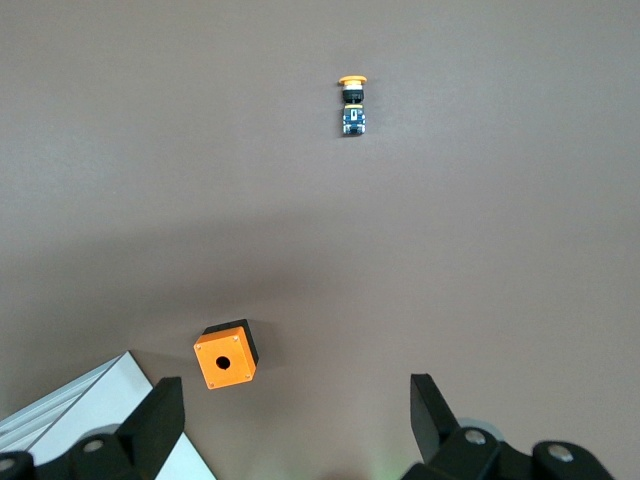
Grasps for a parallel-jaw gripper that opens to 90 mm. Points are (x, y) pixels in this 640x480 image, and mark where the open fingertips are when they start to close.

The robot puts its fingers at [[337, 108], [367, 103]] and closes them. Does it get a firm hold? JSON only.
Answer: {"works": true}

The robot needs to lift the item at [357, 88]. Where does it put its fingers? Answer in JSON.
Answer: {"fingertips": [[336, 106], [369, 106]]}

